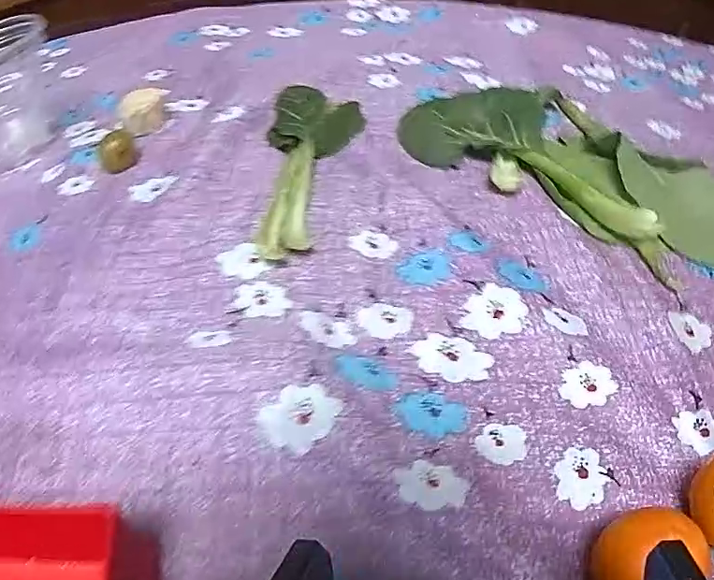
Prompt: Tell me how far into the scene the greens at (586, 171) sits, measured from the camera. A rough figure will do.
Response: 11 inches.

Prompt: What is the distance between the camera and point (80, 47)? A rough figure will do.
Response: 19 inches.

Prompt: How far off is the greens at (586, 171) from point (251, 480)? A rough figure will do.
Response: 9 inches.

Prompt: Say the depth of point (26, 340). A rough figure will do.
Response: 8 inches.

Prompt: Point (251, 480) is how far from the camera? A rough figure will do.
Response: 7 inches.

Prompt: What's the length of the vector from point (26, 340) to point (172, 264)? A rough figure will do.
Response: 3 inches.

Prompt: From where the camera is, is point (172, 264) the more distant one compared to point (298, 365)? (yes/no)
Response: Yes.

Prompt: How distant is point (111, 282) from point (80, 326)? A rough figure will do.
Response: 1 inch.

